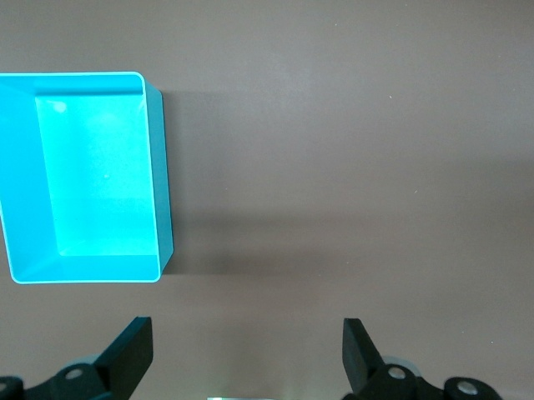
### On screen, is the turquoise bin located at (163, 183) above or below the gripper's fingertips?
above

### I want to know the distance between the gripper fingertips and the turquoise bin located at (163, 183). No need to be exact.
17 inches

